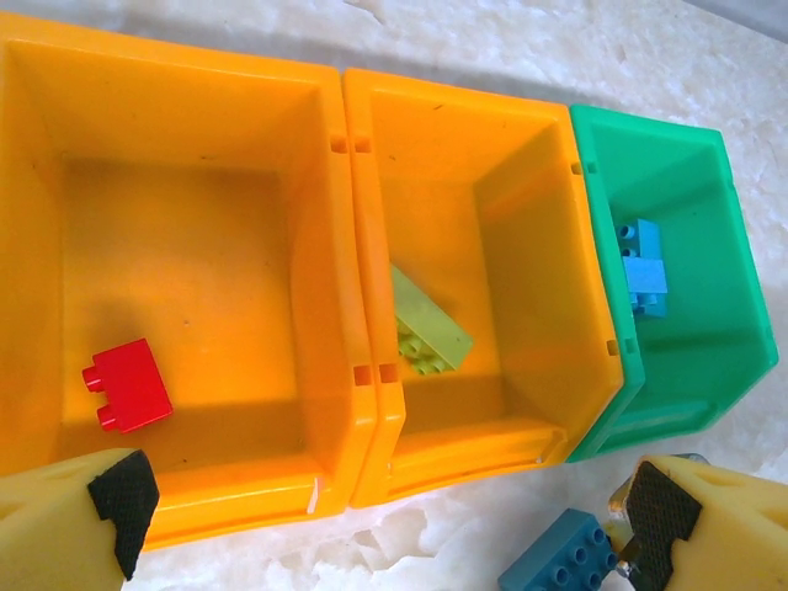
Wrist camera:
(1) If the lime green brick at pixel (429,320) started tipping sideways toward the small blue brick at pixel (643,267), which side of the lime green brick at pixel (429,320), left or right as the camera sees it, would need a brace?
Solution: right
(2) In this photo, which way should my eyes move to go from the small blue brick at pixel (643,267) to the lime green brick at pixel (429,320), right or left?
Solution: left
